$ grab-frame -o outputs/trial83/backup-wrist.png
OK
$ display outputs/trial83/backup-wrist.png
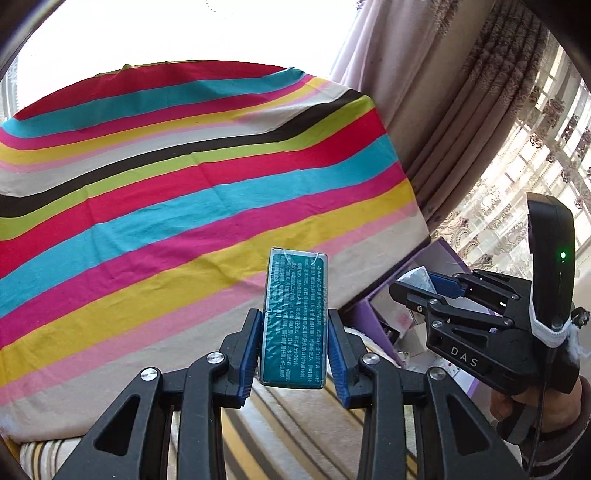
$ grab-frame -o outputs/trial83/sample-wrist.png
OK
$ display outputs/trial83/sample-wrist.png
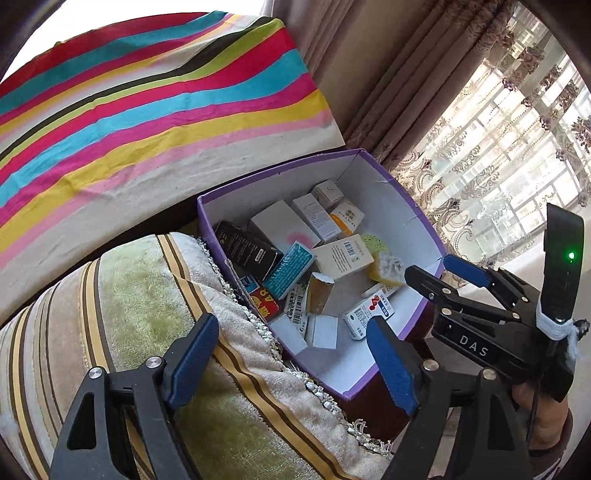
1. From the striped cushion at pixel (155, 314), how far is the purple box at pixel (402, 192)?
Roughly 15 inches.
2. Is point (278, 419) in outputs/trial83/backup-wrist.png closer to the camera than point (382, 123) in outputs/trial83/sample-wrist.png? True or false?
True.
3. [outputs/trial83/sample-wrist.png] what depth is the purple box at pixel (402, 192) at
Roughly 14 inches.
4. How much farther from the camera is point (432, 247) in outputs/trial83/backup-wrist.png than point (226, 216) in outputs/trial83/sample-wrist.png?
6 inches.
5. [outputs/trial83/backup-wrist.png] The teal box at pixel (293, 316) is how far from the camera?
Roughly 4 inches.
